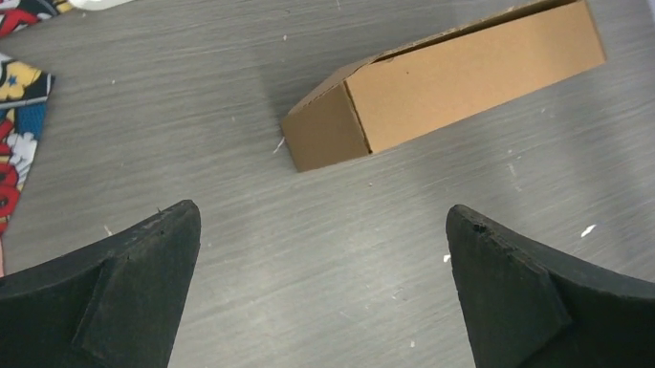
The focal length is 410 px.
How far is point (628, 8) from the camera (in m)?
0.663
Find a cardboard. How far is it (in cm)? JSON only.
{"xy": [401, 94], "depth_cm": 29.6}
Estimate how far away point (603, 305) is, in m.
0.064
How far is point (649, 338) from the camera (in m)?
0.055
